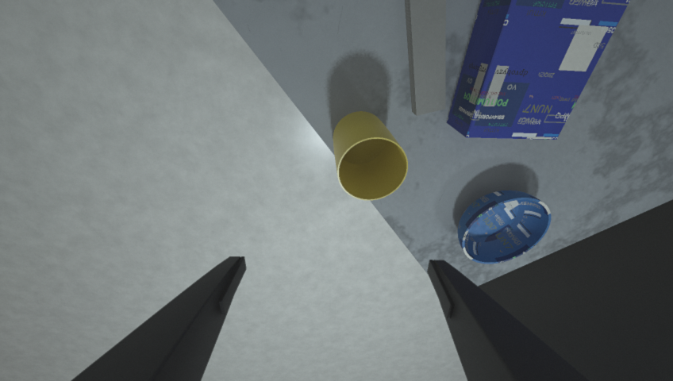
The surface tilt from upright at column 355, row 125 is 1°.
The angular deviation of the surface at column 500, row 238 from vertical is 39°.
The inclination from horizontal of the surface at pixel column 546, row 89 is 0°.
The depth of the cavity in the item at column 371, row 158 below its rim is 64 mm.
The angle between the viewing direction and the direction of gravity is 33°.
